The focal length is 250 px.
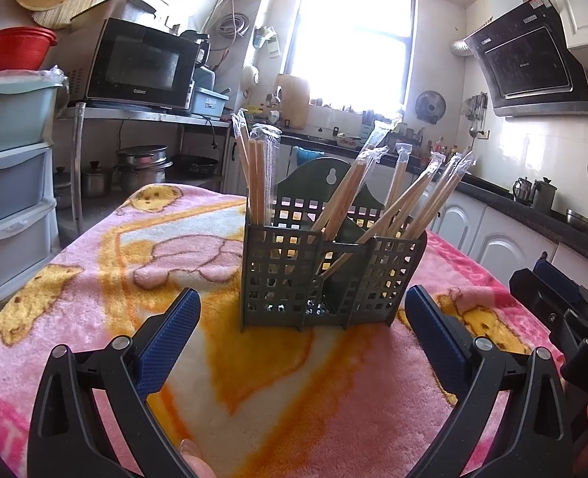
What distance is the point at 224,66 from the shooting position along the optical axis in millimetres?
1545

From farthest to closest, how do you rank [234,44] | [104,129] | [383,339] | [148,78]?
[234,44] > [104,129] > [148,78] > [383,339]

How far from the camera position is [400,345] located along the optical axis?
23.4 centimetres

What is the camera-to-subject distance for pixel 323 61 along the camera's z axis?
1.835 m

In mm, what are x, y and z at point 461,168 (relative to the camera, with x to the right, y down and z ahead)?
(143, -58, 175)

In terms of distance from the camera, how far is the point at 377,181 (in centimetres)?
152.9

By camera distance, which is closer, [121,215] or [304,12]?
[121,215]

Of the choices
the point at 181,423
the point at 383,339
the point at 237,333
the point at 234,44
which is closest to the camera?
the point at 181,423

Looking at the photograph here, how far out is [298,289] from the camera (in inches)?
8.85

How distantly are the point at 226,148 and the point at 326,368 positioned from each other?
1.568 metres

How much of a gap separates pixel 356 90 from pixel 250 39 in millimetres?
1016

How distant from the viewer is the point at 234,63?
1.544 metres

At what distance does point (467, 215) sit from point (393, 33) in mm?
2019

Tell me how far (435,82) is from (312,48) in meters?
1.152

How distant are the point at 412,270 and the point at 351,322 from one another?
0.085m

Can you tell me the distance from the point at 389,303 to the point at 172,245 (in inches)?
12.01

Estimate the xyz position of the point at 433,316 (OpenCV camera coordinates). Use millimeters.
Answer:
(53, 31, 83)

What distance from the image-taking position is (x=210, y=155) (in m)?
1.587

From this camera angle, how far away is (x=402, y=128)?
1.796 m

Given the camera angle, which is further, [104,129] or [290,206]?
[104,129]

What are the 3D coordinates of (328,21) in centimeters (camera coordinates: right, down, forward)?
(31.1, -201.7, 168.9)

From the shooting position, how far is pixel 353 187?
0.548 ft

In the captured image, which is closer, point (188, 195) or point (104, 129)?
point (188, 195)
